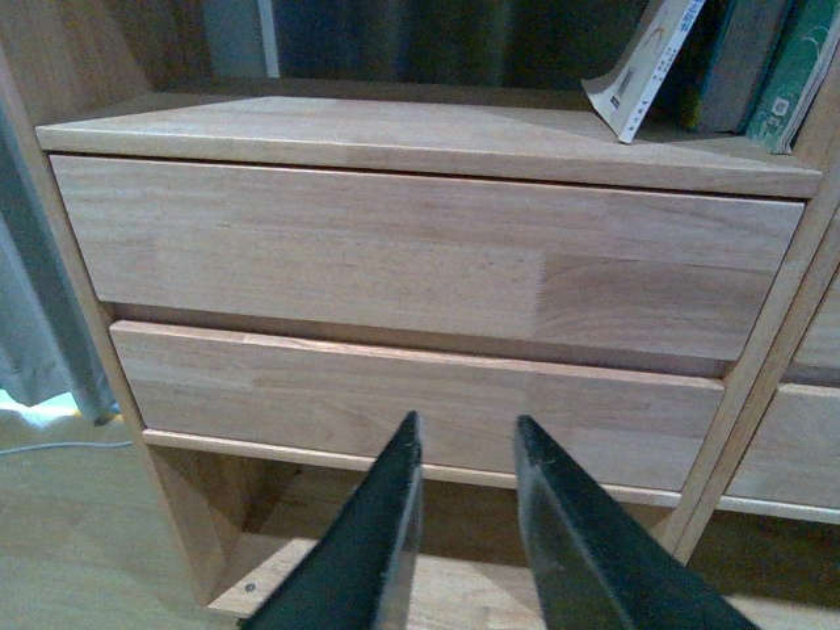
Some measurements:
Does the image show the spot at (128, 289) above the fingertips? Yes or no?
Yes
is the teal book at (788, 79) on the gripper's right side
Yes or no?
Yes
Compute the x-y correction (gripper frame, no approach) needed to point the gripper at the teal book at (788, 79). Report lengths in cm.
Right 25.3 centimetres, up 3.4 centimetres
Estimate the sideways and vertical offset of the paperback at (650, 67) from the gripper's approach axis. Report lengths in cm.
Right 15.7 centimetres, up 4.1 centimetres
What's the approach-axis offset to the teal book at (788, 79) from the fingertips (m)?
0.326 metres
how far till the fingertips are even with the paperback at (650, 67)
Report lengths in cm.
33.5 centimetres
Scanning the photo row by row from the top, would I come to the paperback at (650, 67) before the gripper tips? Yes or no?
Yes
